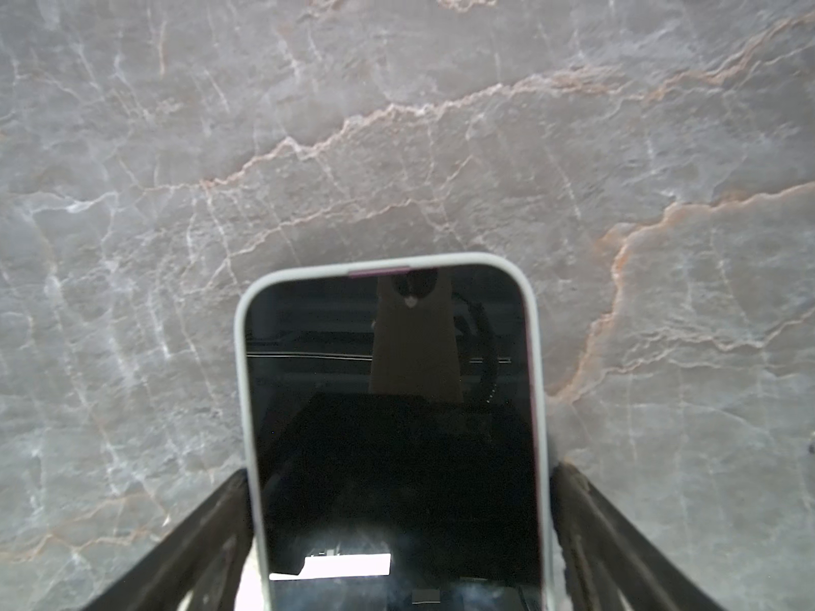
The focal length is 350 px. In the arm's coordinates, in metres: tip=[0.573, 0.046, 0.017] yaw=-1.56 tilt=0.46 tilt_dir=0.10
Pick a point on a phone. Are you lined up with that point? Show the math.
Phone: at (391, 378)
Where the gripper would land: (399, 490)
Gap right in the image ≈ -0.002 m
Gap up in the image ≈ 0.030 m
Image right, in the arm's axes = (cos(yaw), sin(yaw)) = (cos(-1.56), sin(-1.56)) = (0.011, -1.000)
Image up, in the arm's axes = (-sin(yaw), cos(yaw)) = (1.000, 0.011)
Move = gap right × image right + gap up × image up = -0.002 × (0.011, -1.000) + 0.030 × (1.000, 0.011) = (0.030, 0.002) m
Goal = tip + move = (0.573, 0.046) + (0.030, 0.002) = (0.603, 0.048) m
Distance to move = √(0.030² + 0.002²) = 0.030 m
Lined up (within 0.02 m)? 0.030 ≥ 0.02, so no
